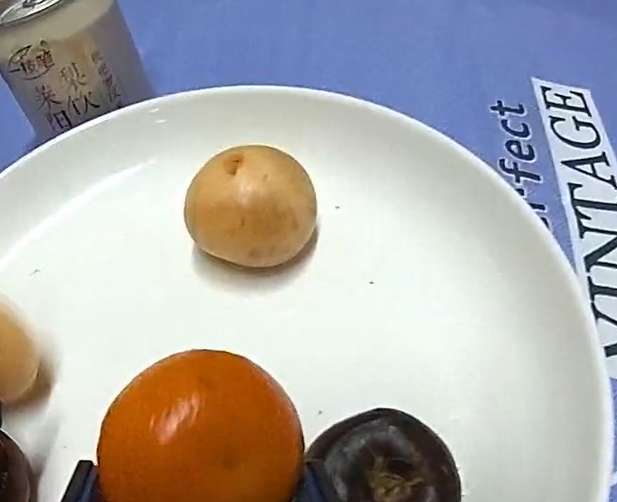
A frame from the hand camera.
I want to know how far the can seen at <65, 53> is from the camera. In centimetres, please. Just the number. 20.6
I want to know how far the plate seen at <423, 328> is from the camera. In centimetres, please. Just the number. 17.6
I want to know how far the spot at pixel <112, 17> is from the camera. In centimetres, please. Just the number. 21.9
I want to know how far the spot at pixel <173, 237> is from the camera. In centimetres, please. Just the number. 21.0
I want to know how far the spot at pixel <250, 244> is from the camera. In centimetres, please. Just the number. 17.8
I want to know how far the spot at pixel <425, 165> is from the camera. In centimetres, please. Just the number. 19.5
